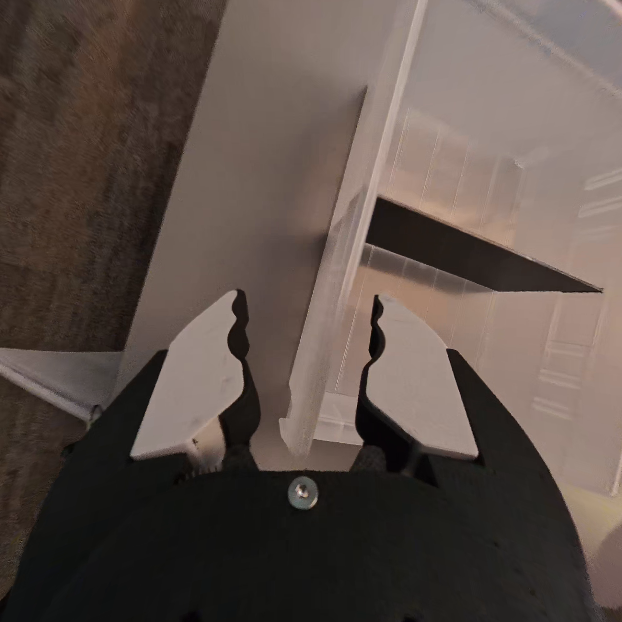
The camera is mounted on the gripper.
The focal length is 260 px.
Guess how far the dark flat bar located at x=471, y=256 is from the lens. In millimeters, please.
196 mm

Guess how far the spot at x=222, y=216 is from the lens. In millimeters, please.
196 mm

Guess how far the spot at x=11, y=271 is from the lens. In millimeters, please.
748 mm

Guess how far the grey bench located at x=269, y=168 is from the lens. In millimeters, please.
204 mm

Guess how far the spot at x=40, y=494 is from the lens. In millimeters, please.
797 mm

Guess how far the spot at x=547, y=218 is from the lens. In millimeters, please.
246 mm

